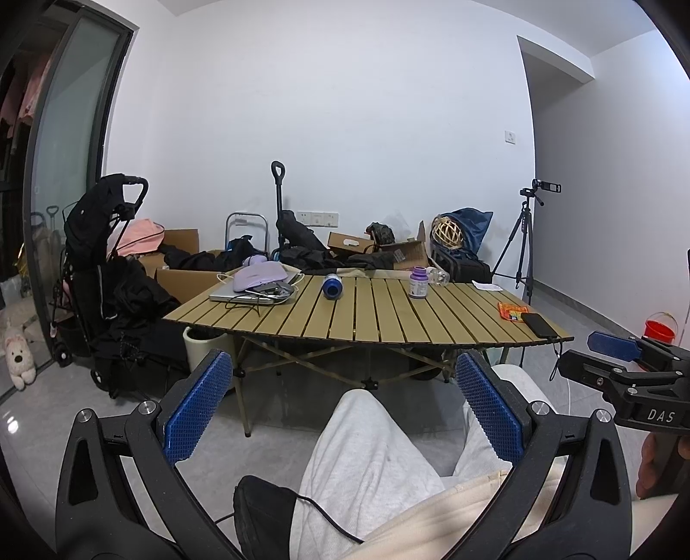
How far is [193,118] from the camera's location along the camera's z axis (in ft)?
4.67

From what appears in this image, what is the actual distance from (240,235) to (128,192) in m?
1.00

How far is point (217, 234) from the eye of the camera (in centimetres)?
162.5

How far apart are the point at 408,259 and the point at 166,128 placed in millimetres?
1937

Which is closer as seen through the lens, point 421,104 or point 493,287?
point 493,287

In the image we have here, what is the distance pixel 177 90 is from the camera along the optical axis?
1354 mm

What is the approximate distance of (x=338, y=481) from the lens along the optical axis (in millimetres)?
230

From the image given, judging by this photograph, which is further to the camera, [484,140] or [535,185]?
[484,140]

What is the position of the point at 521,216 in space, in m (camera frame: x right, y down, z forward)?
(1.055, -0.345, 1.298)

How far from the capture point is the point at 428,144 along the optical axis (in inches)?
56.99

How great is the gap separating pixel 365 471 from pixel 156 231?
1.80 m

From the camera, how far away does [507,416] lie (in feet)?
0.21

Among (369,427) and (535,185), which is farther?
(535,185)

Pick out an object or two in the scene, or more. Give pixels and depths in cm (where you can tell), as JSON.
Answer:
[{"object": "upright purple bottle", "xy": [418, 282], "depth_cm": 84.6}, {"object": "black phone", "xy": [539, 325], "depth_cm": 61.3}, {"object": "cup", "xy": [332, 287], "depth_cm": 82.1}, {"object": "slatted folding table", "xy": [380, 319], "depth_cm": 69.3}, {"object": "grey tiled floor", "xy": [108, 401]}, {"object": "laptop", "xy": [242, 295], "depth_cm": 75.8}]

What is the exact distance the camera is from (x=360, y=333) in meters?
0.61

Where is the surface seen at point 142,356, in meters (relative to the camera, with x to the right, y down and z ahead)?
(-0.740, 0.302, 0.732)

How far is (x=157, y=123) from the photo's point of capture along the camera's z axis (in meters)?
1.41

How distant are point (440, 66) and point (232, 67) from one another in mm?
1467
